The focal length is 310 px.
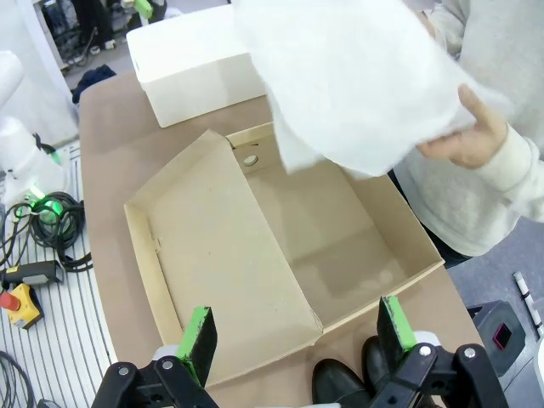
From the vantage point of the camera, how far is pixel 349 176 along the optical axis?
580 millimetres

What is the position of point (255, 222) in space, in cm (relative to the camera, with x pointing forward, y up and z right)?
(42.3, -1.5, -2.1)

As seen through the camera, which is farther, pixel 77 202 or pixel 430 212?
pixel 77 202

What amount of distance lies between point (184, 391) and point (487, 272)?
1850mm

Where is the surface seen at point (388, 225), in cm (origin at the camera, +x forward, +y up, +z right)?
(50.9, -2.5, 20.5)

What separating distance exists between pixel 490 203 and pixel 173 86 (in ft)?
2.105

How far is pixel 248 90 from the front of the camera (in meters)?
0.667

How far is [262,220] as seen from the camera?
1.376 ft

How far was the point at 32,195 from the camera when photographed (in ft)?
1.985

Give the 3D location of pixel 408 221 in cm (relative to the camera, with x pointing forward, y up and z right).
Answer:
(45.3, -1.6, 21.7)

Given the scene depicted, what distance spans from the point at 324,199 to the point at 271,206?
101 millimetres

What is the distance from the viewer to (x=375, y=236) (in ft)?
1.772

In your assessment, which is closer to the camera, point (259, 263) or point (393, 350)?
point (393, 350)

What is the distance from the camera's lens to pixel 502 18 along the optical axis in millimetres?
290

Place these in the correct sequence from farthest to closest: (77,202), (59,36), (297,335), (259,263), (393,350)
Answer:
(59,36), (77,202), (259,263), (297,335), (393,350)

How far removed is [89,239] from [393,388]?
23.28 inches

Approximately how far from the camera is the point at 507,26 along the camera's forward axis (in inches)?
11.41

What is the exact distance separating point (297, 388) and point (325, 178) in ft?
1.266

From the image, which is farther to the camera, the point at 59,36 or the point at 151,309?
the point at 59,36

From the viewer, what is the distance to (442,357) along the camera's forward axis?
0.081m

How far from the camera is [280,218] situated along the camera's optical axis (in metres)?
0.553

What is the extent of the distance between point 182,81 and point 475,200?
0.605m

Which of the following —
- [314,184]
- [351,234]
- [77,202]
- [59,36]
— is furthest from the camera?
[59,36]
